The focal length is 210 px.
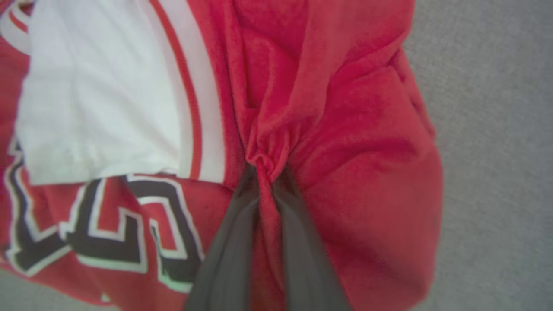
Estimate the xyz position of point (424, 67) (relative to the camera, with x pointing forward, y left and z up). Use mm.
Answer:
(104, -76, 41)

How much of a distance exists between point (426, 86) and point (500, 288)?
0.392 ft

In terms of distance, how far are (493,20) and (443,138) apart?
69 millimetres

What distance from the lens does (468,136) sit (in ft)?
0.34

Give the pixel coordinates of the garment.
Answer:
[367,172]

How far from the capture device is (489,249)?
105 millimetres

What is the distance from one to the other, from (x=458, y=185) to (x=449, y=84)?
0.05 meters

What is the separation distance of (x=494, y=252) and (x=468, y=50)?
0.11 meters

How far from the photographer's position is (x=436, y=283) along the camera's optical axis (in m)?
0.11

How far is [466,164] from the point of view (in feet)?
0.34

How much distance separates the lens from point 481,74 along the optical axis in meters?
0.10

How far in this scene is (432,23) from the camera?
0.340ft

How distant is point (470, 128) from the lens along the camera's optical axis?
10.3 cm

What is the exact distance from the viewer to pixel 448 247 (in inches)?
4.17

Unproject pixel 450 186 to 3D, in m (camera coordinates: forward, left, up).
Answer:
(0.104, -0.090, -0.019)
